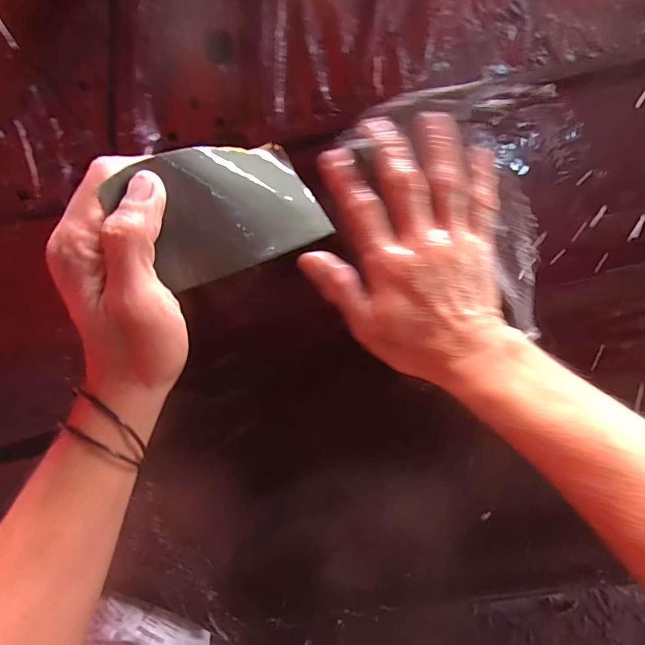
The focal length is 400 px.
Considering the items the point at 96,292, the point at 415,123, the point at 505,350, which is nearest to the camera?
the point at 96,292

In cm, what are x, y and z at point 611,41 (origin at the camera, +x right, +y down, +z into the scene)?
(21.6, -21.1, 29.7)

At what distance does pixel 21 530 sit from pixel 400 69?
1.237ft

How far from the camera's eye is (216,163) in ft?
0.712

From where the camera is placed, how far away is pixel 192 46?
0.297m

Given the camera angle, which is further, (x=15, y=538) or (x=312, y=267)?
(x=312, y=267)

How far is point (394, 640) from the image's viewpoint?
0.823m

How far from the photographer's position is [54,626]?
8.10 inches

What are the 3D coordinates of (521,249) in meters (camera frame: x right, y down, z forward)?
(0.157, -0.057, 0.312)

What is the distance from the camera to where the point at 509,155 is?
11.67 inches

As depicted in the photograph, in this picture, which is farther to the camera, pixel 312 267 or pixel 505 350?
pixel 312 267

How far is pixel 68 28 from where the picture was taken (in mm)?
278

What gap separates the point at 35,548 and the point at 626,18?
0.504 m

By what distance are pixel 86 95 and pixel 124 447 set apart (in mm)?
259

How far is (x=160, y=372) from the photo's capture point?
0.217 m

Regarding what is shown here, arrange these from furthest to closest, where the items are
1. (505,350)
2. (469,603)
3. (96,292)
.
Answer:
(469,603), (505,350), (96,292)

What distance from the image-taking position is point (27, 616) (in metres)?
0.197

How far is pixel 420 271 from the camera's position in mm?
265

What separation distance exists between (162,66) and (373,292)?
23.4cm

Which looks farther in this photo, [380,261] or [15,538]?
[380,261]

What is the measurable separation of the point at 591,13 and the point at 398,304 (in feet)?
0.853

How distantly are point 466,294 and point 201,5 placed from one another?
28.2 cm

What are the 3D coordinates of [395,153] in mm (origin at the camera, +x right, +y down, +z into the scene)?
(52, -120, 282)
